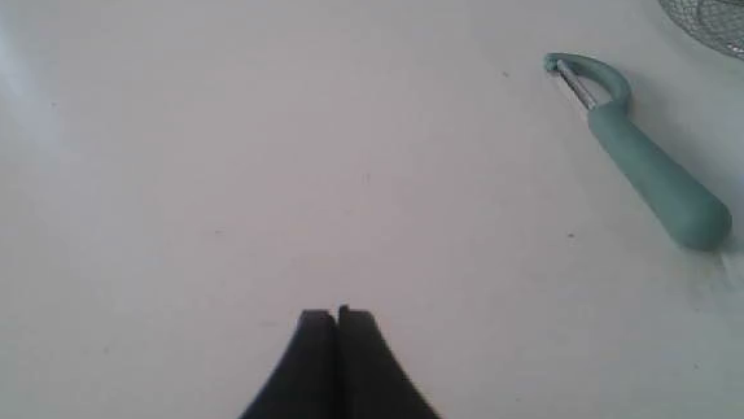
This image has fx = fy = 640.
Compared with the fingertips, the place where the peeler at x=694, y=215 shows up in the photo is higher.
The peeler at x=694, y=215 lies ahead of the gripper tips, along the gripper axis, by 0.152 m.
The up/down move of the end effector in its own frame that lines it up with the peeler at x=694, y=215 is 0.036 m down.
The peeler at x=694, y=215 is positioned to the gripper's right.
